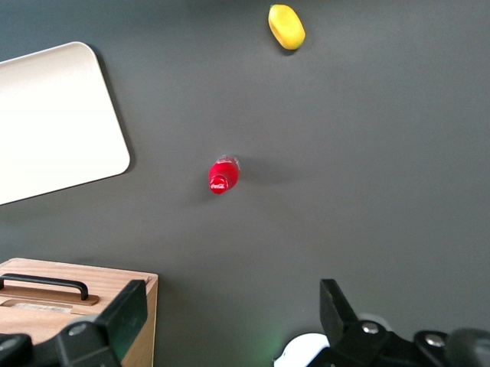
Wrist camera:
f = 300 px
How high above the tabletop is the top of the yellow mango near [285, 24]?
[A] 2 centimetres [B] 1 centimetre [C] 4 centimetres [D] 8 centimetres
C
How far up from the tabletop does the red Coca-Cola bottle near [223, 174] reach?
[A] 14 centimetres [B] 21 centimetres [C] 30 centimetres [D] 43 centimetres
A
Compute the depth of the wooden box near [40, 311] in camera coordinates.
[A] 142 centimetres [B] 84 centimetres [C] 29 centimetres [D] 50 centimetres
D
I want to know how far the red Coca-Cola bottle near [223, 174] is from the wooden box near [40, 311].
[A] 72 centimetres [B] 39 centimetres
B
